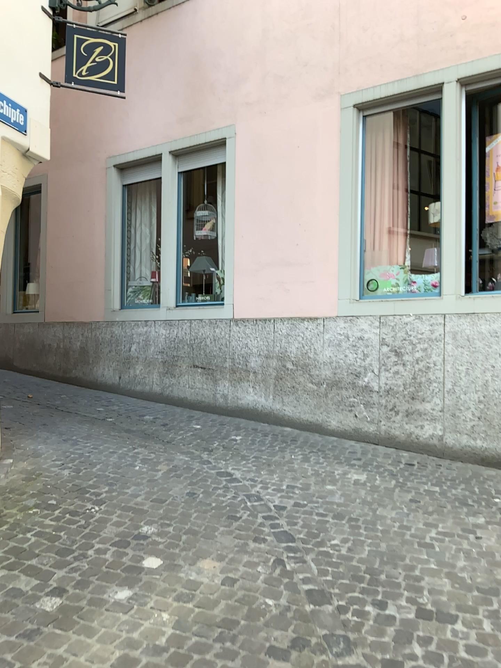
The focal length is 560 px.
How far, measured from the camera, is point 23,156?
4.34 meters

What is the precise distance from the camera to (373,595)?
2588mm

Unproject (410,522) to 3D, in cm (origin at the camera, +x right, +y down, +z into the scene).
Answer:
(97, 117, 345)

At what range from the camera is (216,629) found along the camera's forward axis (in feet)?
7.52

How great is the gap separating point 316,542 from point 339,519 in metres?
0.39

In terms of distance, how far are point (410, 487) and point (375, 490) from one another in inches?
10.7

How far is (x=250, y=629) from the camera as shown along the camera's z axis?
7.57 ft

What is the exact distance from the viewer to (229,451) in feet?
16.0

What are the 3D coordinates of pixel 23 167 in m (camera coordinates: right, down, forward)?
(-1.77, -1.28, 4.34)

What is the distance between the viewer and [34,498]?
3.58m

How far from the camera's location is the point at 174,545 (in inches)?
119

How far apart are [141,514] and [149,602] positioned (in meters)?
1.00

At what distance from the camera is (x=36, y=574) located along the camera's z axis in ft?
8.75

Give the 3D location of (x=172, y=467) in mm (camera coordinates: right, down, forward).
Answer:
(-615, 1047, 4336)

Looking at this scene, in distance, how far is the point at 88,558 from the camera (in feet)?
9.28
